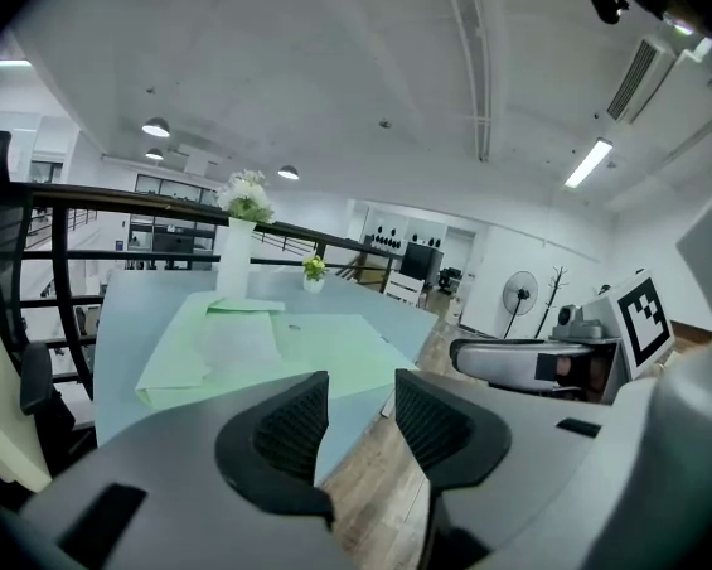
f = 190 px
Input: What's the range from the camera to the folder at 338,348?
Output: Roughly 0.46 meters.
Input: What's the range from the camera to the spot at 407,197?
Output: Roughly 3.83 meters.
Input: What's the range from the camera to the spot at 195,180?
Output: Roughly 4.39 meters.
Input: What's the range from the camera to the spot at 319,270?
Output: Roughly 0.79 meters.
